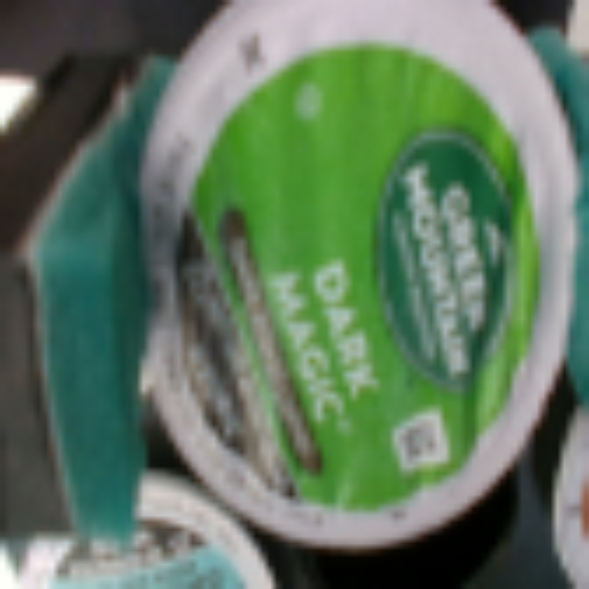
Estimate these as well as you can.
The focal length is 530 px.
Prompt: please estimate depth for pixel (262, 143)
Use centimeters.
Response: 10.1 cm

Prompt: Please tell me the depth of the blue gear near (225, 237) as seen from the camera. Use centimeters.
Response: Not visible

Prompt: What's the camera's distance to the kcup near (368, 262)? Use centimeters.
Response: 10.6 cm

